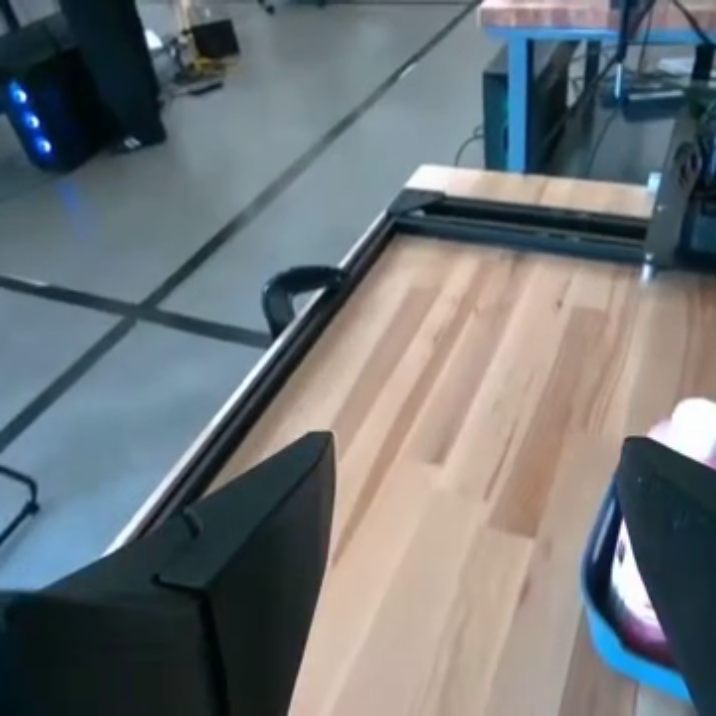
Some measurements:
If the pink bottles seen at <697, 432> gets towed away from the middle of the image, which side goes first, left or right?
(a) right
(b) left
(a)

To move the pink bottles seen at <697, 432> toward the middle of the image, do I slide it left or right?
(a) right
(b) left
(b)

If you covered the half of the photo that does show the part of the tray seen at <597, 583>, which half would stay visible, left or right?
(a) left
(b) right
(a)

